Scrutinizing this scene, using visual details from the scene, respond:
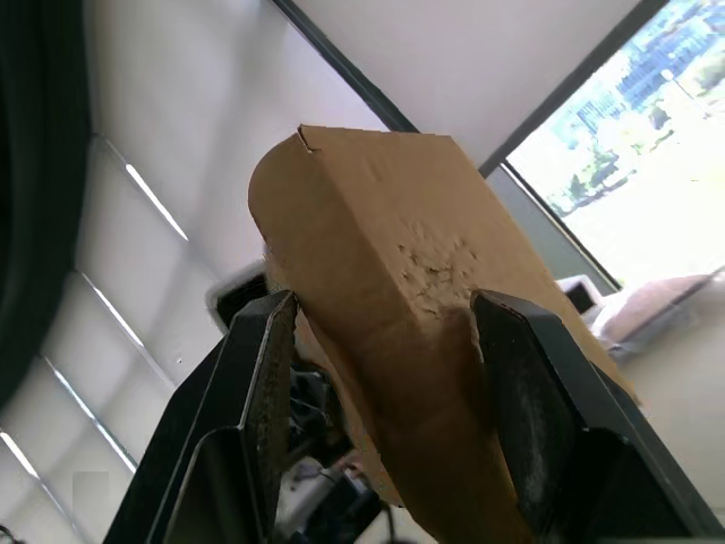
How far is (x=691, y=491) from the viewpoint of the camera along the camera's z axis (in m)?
0.06

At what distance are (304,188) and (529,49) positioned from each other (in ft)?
2.80

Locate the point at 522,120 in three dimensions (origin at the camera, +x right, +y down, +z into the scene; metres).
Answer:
(0.310, -0.290, 0.857)

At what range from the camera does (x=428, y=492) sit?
0.09 metres

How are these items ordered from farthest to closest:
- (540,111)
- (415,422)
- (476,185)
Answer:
1. (540,111)
2. (476,185)
3. (415,422)

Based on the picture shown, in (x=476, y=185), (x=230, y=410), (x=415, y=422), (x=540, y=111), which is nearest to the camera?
(x=230, y=410)

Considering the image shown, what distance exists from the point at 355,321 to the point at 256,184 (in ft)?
0.14

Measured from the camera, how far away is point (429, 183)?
0.425ft

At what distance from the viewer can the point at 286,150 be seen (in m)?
0.10

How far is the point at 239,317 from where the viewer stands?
0.261 ft

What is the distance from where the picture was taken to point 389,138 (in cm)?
12.8

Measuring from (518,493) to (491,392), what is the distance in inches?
0.75

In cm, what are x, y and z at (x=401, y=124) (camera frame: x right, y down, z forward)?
(9.0, -34.6, 105.2)

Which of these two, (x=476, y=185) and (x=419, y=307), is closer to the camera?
(x=419, y=307)

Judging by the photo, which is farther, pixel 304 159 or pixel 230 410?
pixel 304 159

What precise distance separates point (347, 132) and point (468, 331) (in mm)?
59

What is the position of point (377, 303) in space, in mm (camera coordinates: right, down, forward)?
(3, 7, 93)

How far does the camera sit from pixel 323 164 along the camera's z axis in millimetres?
101

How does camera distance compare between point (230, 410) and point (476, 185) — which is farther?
point (476, 185)

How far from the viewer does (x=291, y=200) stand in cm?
10.3

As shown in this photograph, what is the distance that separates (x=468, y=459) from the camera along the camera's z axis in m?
0.08

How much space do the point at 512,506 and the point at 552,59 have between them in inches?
34.42

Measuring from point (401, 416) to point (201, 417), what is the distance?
0.04 m
